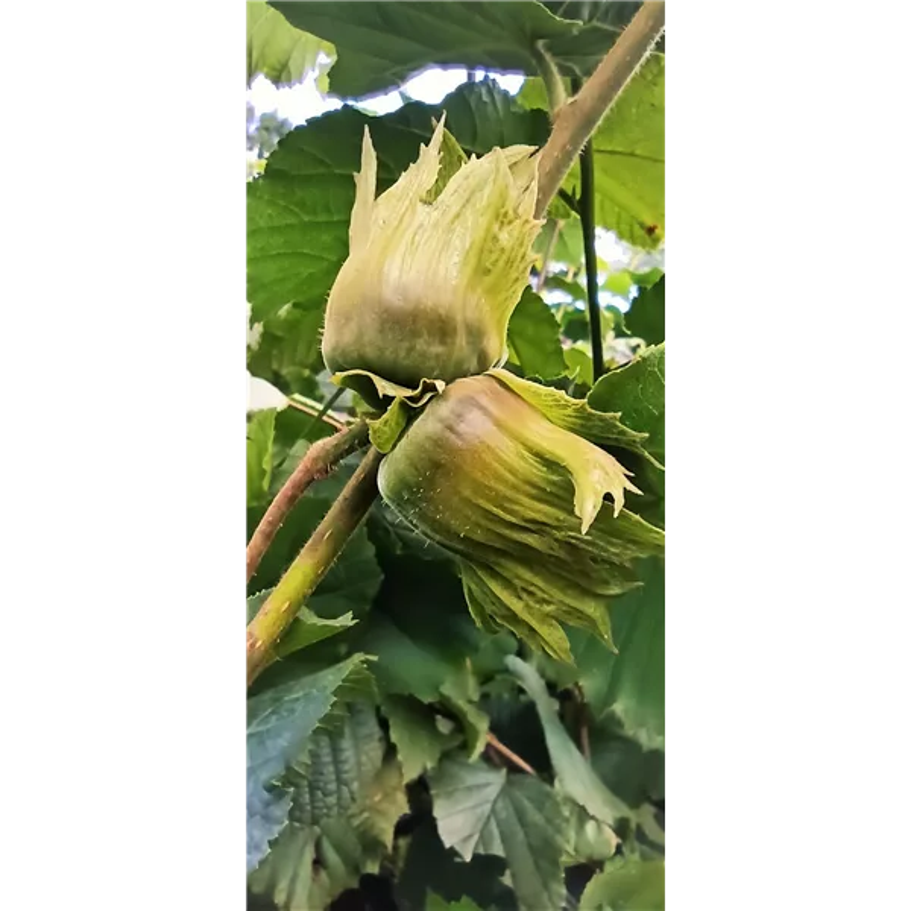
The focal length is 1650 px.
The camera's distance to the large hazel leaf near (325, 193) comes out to 25 cm.
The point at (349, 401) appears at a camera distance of 24 cm.
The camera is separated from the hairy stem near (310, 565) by 25 cm.
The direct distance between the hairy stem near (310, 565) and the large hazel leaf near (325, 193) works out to 6 cm.
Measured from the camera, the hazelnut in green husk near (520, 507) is 23 cm away.
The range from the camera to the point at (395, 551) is 25 cm.
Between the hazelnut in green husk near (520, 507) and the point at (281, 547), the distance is 4 cm.
